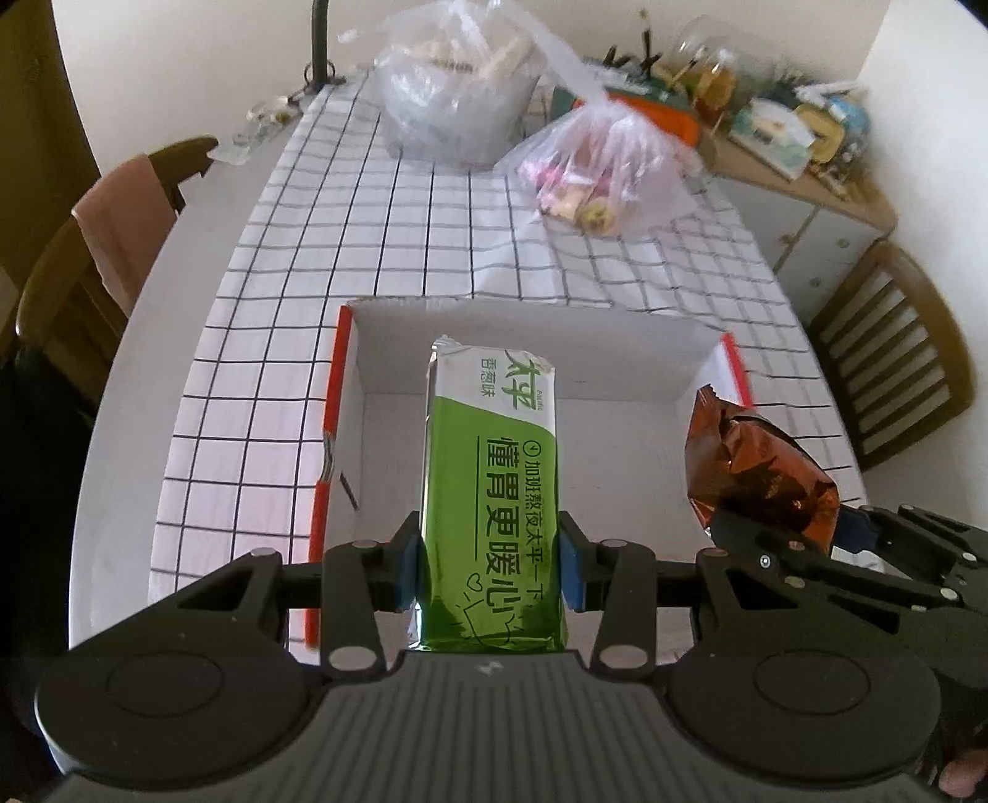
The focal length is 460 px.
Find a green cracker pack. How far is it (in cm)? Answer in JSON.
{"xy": [488, 595], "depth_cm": 11.2}
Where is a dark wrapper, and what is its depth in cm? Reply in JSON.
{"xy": [746, 467], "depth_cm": 15.0}
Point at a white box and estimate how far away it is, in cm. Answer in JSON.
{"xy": [629, 372], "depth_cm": 35.2}
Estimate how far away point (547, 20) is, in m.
0.622
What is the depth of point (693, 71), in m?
0.611
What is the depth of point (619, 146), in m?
0.420
